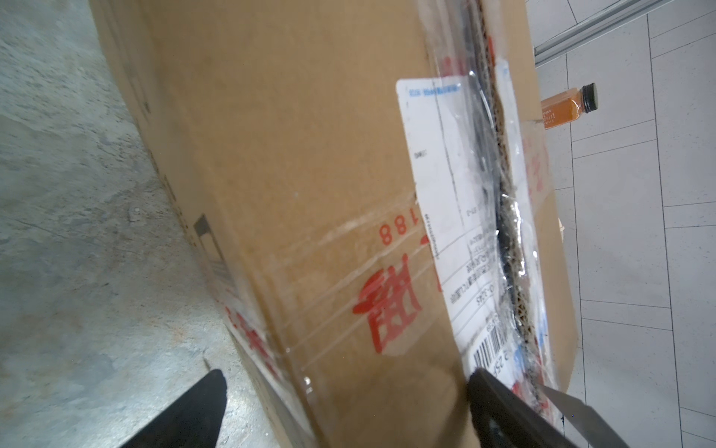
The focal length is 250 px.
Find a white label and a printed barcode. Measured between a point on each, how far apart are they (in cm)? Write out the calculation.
White label: at (458, 213), depth ≈ 9.3 cm
Printed barcode: at (490, 346), depth ≈ 10.2 cm
Offset in the image plane ≈ 5.2 cm
Depth offset = 10.2 − 9.3 = 0.9 cm
Straight-line distance = √(offset in the image plane² + depth offset²) = √(5.2² + 0.9²) = 5.3 cm
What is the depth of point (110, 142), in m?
0.131
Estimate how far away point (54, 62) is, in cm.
12.0
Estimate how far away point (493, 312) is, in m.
0.104
